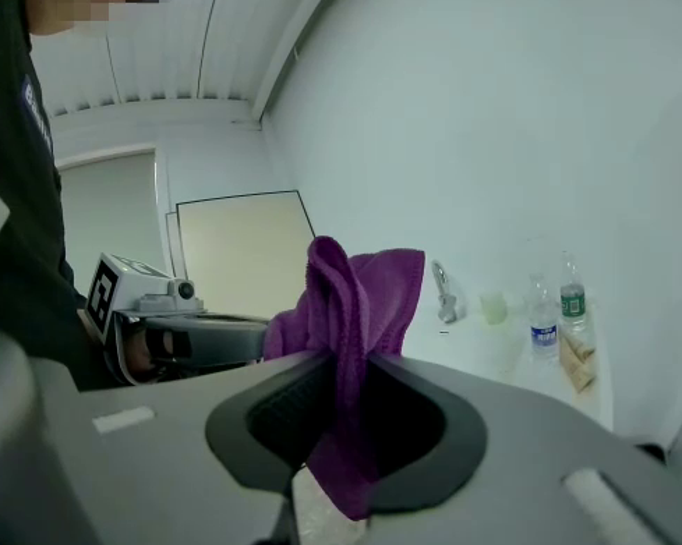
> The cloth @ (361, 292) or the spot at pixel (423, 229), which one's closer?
Looks like the cloth @ (361, 292).
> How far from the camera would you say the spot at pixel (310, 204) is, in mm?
About 1474 mm.
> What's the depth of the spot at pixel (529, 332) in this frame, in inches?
It's about 19.2 in away.
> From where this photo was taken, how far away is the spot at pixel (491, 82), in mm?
Its depth is about 419 mm.
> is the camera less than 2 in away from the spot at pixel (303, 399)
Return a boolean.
false
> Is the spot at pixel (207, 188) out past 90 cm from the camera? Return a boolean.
true
